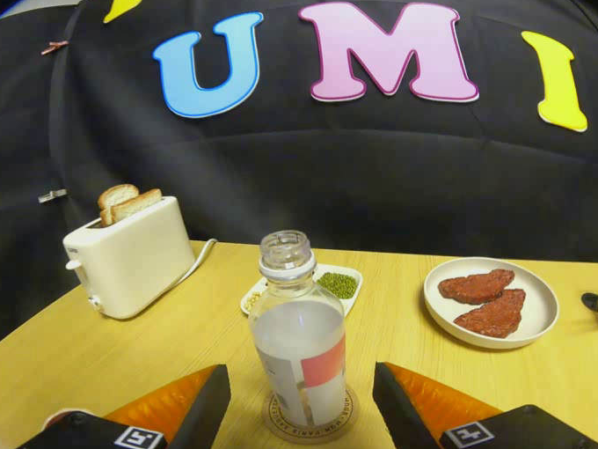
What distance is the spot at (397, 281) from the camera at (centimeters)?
Approximately 39.3 centimeters
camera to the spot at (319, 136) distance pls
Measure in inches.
Approximately 22.4 inches
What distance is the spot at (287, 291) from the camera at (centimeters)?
Approximately 14.0 centimeters
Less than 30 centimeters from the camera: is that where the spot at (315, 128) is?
No
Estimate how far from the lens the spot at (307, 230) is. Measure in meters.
Approximately 0.656 meters
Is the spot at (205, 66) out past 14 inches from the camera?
Yes
